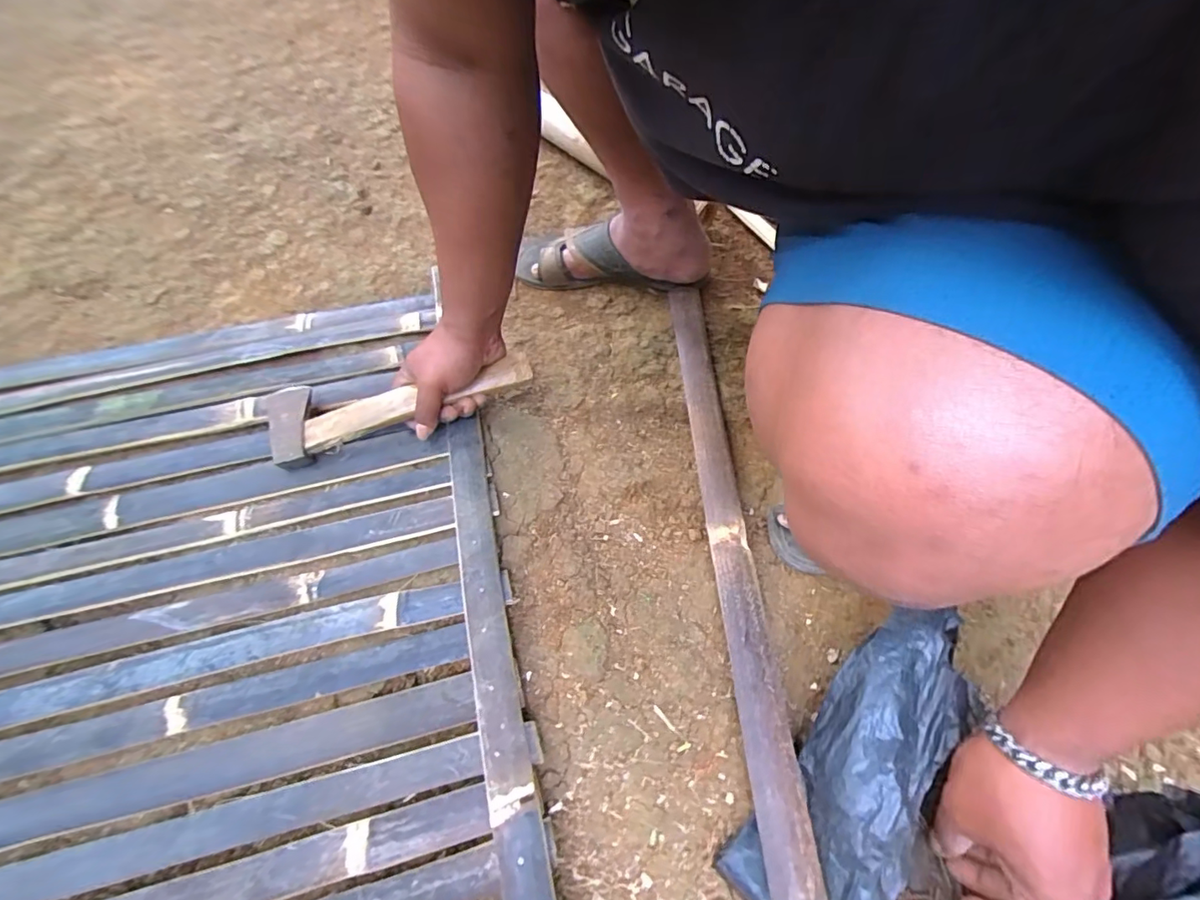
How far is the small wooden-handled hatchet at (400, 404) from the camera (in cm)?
53.1
